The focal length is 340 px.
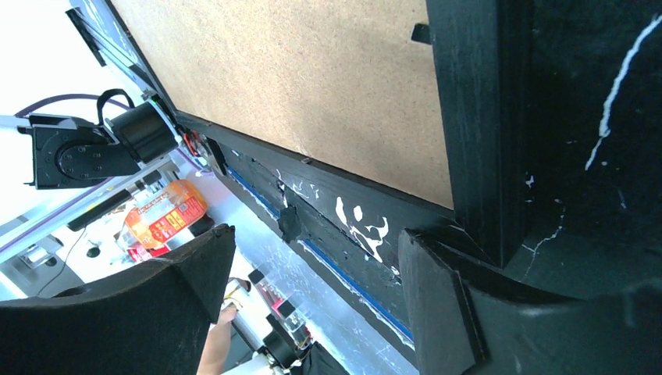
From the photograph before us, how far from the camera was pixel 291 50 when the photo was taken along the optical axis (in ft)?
0.443

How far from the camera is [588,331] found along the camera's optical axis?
45mm

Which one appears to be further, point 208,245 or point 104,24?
point 104,24

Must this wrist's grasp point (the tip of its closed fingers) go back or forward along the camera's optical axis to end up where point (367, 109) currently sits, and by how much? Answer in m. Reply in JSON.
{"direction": "back", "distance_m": 0.025}

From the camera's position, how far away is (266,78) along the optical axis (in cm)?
16.6

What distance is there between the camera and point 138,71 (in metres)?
0.417

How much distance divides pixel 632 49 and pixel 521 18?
2.0cm

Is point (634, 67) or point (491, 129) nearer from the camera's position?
point (634, 67)

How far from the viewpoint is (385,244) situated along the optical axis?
19.0cm

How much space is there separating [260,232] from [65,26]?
0.458m

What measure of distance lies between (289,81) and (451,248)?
9.9 cm

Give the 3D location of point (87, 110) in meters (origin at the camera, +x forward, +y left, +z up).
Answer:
(0.602, 0.439, 0.145)

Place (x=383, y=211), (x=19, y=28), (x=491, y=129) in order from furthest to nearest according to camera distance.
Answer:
1. (x=19, y=28)
2. (x=383, y=211)
3. (x=491, y=129)

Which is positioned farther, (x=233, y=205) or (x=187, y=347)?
(x=233, y=205)

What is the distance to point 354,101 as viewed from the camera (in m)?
0.126

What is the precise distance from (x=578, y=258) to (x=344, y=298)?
246 millimetres

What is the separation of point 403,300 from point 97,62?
2.149 ft

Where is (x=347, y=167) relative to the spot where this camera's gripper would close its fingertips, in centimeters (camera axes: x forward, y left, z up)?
(1.3, -1.6, 2.9)

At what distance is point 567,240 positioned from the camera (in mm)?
98

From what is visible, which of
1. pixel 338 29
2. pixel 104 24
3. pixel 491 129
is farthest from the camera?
pixel 104 24

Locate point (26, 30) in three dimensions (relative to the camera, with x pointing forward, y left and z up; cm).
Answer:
(49.8, 45.3, 23.9)

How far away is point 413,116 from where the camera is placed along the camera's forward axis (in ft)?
0.354

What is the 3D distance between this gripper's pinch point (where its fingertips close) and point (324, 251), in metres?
0.147

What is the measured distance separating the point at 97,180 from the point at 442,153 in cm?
37.3

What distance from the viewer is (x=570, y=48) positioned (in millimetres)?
69

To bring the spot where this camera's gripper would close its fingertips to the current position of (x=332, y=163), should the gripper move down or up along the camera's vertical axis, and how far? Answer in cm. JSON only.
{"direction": "up", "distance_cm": 3.1}

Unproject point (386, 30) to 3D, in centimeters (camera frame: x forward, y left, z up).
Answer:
(9.5, -1.5, 4.5)
